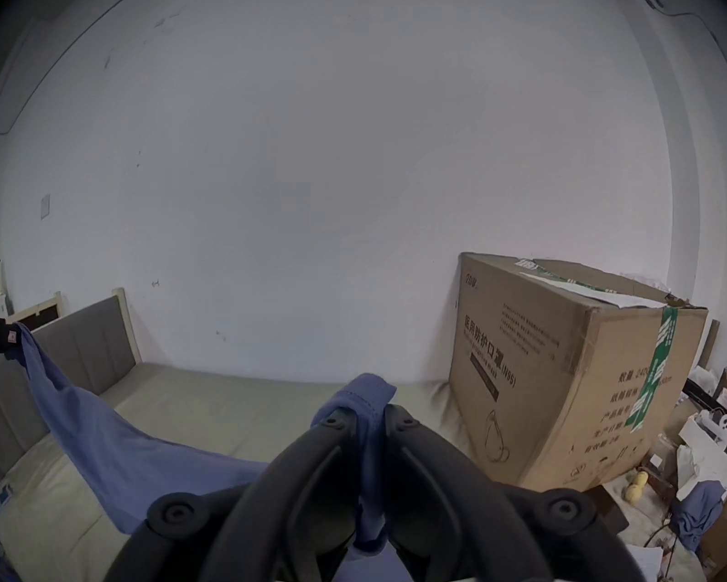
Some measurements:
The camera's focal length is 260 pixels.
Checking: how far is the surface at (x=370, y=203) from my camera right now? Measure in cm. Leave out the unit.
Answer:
82.7
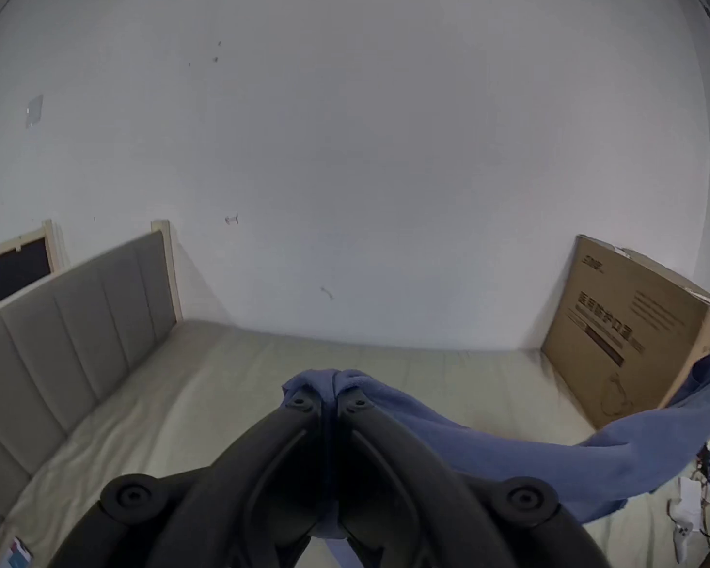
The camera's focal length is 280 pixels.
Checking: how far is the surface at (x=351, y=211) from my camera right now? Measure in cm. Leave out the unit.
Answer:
82.0
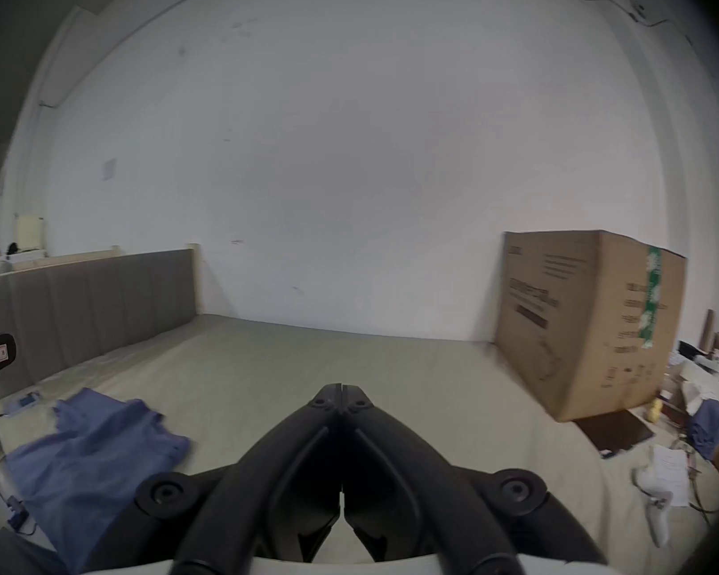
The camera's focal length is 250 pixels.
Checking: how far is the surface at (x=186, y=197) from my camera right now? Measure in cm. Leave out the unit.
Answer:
113.5
